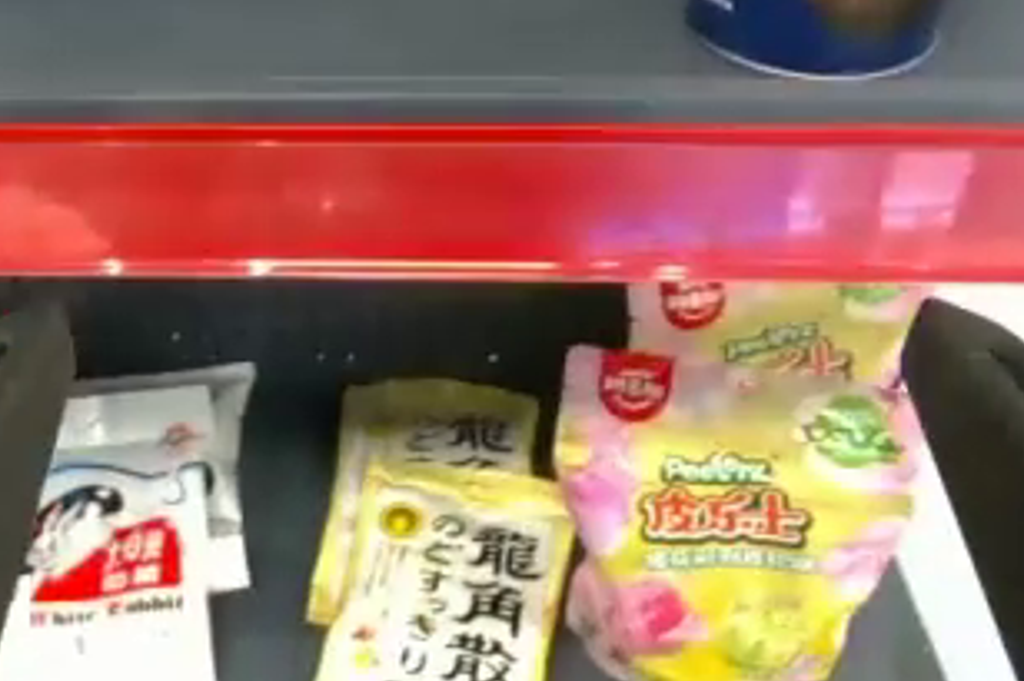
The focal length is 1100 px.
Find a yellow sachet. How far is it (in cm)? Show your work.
Position in the image: (437, 652)
Opposite edges: (353, 593), (555, 637)
Size in pixels = √((555 - 353)² + (637 - 593)²) = 207 px
Real size ≈ 11.8 cm
Distance from the camera = focal length × real size / size in pixels = 1100 × 11.8 / 207 = 62.7 cm
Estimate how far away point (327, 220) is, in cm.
28.3
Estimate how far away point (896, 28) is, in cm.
27.1
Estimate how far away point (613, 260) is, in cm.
28.5
